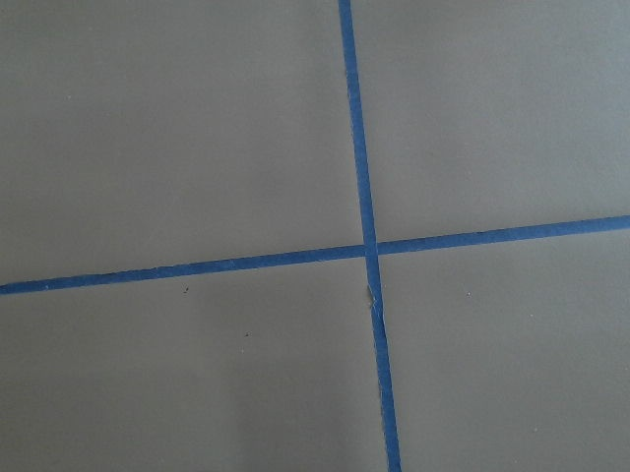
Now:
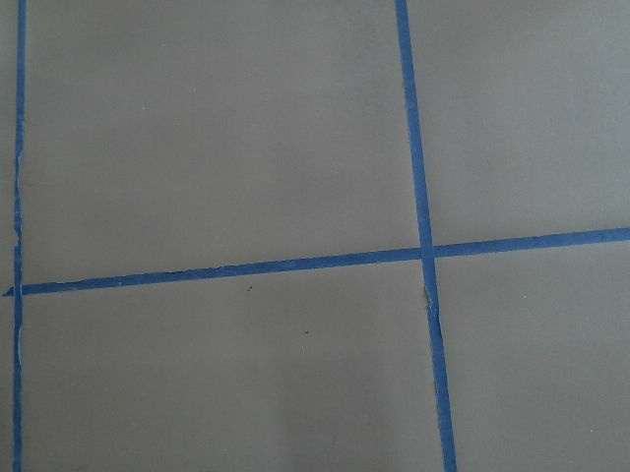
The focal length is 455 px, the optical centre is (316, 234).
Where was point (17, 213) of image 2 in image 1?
out of view
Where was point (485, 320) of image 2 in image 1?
[430, 318]
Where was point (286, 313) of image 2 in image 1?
[225, 315]
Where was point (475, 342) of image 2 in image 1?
[420, 342]
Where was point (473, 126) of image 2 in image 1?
[418, 117]
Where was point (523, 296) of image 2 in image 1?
[467, 293]
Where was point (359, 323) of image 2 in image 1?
[302, 324]
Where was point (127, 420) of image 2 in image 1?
[57, 432]
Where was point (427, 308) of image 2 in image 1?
[371, 307]
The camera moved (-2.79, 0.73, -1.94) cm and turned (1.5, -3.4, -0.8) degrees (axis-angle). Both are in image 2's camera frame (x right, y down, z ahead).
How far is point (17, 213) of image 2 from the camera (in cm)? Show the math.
In image 1: out of view, so can't triangulate
Estimated depth ~ 46.6 cm
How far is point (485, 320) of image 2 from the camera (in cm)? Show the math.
In image 1: (430, 318)
Lens distortion: small
Corrected for the turn = (430, 318) rotated by (-1.5, 3.4, 0.8) degrees = (459, 334)
Parallax in x = 459 - 485 = -26 px
Pixels from centre = 459 - 316 = 143 px
Depth = (focal length * move right - pixels from centre * move ahead) / parallax = (455 * (-2.79) - 143 * (-1.94)) / (-26) = (-1269.45 - (-277.42)) / (-26) = -992.03 / (-26) = 38.2 cm
